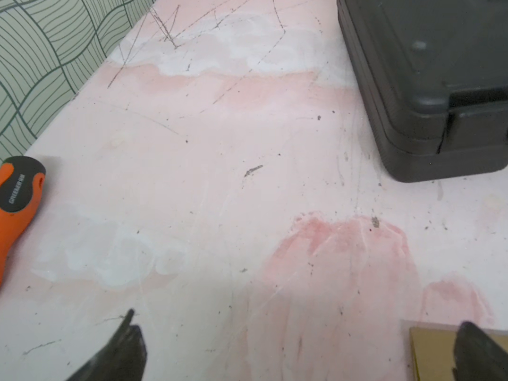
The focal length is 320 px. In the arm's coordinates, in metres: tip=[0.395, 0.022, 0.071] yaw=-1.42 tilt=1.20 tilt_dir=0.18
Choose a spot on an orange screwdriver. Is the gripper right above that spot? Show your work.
Orange screwdriver: at (9, 202)
Spot straight below the gripper: (310, 380)
Offset right in the image: about -0.173 m
Offset up in the image: about 0.082 m
Image right, in the arm's axes = (cos(yaw), sin(yaw)) = (cos(-1.42), sin(-1.42)) = (0.150, -0.989)
Image up, in the arm's axes = (-sin(yaw), cos(yaw)) = (0.989, 0.150)
Move = offset right * image right + offset up * image up = -0.173 * (0.150, -0.989) + 0.082 * (0.989, 0.150) = (0.055, 0.183) m
New position = tip + move = (0.395, 0.022) + (0.055, 0.183) = (0.450, 0.205) m
Distance to move = sqrt(0.055^2 + 0.183^2) = 0.191 m
Lined up (within 0.02 m)? 0.191 >= 0.02, so no
